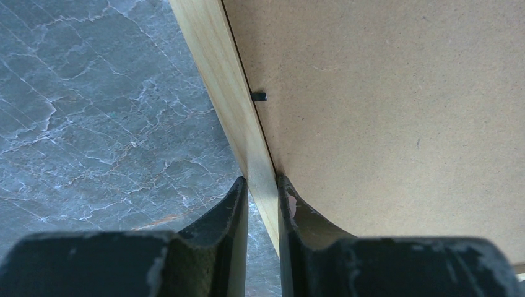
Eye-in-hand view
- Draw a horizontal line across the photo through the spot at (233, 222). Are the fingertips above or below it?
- above
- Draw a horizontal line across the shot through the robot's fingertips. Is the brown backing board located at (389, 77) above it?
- yes
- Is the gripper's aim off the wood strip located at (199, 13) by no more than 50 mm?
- no
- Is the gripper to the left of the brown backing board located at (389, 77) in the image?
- yes
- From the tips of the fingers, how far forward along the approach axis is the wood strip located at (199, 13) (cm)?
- 1.9 cm
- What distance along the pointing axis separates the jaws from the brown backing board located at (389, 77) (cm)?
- 2.0 cm
